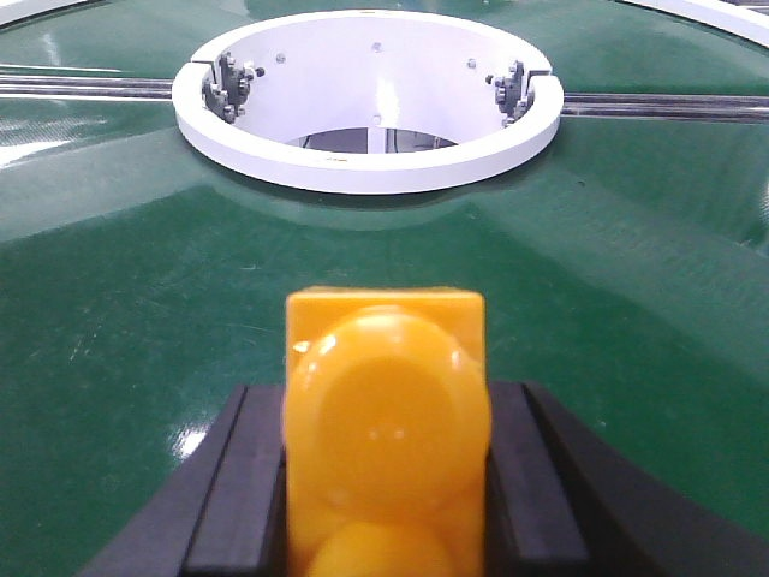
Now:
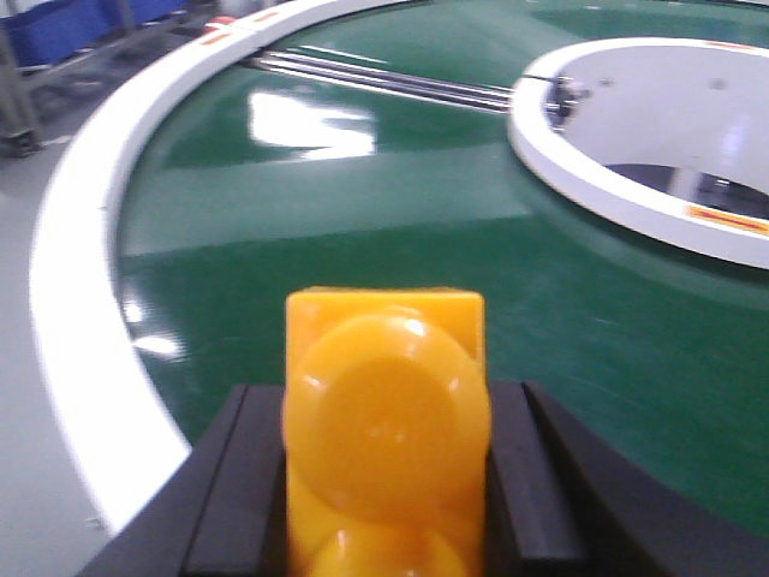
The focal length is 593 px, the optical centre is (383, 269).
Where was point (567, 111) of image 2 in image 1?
[245, 90]
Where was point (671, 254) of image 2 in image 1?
[314, 199]
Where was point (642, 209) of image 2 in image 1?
[281, 165]
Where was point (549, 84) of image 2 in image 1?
[213, 67]
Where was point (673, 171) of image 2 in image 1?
[368, 132]
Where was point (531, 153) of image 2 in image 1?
[192, 134]
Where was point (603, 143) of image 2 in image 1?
[297, 116]
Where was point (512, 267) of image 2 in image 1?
[169, 240]
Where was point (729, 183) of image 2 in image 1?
[407, 132]
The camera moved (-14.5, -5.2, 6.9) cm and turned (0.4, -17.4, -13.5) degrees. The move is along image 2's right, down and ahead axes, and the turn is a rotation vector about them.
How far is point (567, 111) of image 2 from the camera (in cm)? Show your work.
Match in image 1: (245, 90)
Lens distortion: small
Without the rotation = (245, 90) rotated by (-0.4, 17.4, 13.5) degrees = (470, 91)
Shift in x = 470 - 567 = -97 px
Pixels from centre = 470 - 383 = 87 px
Depth = (focal length · move right - pixels from centre · move ahead) / shift = (593 · (-14.5) - 87 · 6.9) / (-97) = (-8598.5 - 600.3) / (-97) = -9198.8 / (-97) = 94.8 cm
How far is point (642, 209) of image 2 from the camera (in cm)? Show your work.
Match in image 1: (281, 165)
Lens distortion: small
Without the rotation = (281, 165) rotated by (-0.4, 17.4, 13.5) degrees = (488, 170)
Shift in x = 488 - 642 = -154 px
Pixels from centre = 488 - 383 = 105 px
Depth = (focal length · move right - pixels from centre · move ahead) / shift = (593 · (-14.5) - 105 · 6.9) / (-154) = (-8598.5 - 724.5) / (-154) = -9323 / (-154) = 60.5 cm
